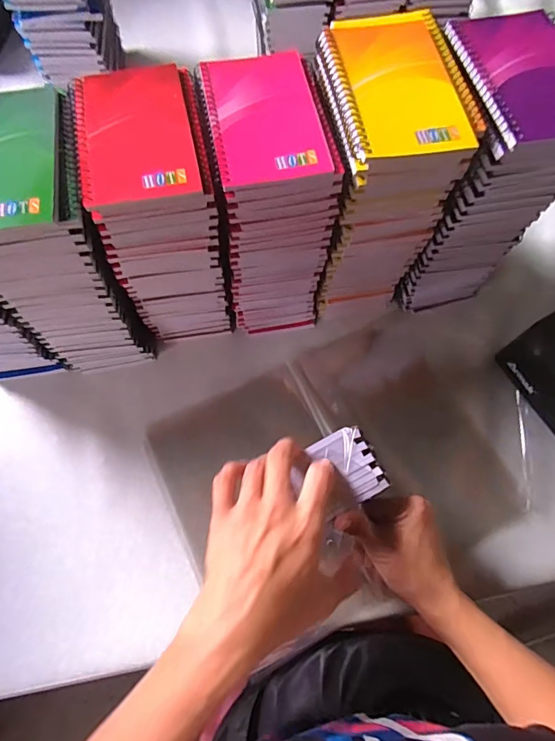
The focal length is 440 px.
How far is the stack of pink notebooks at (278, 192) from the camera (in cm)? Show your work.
Opposite edges: (259, 57), (301, 326)
Physical span ≈ 27.1 cm
Apparent span = √((301 - 259)² + (326 - 57)²) = 272 px
Distance from the camera = focal length · physical span / apparent span = 440 · 27.1 / 272 = 43.8 cm
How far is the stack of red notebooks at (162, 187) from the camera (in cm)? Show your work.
Opposite edges: (126, 68), (176, 340)
Physical span ≈ 27.2 cm
Apparent span = √((176 - 126)² + (340 - 68)²) = 277 px
Distance from the camera = focal length · physical span / apparent span = 440 · 27.2 / 277 = 43.2 cm
